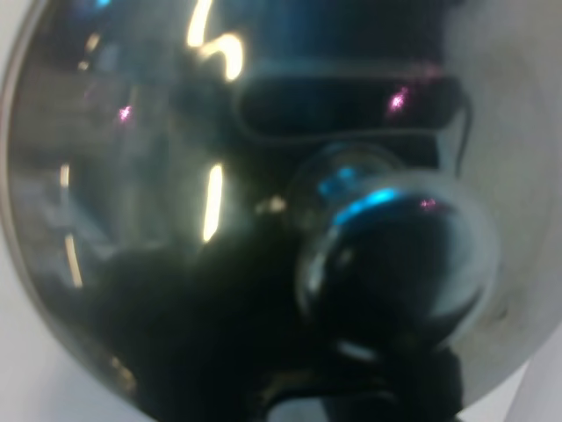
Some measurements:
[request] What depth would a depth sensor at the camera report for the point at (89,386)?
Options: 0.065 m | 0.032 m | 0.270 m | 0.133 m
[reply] 0.270 m
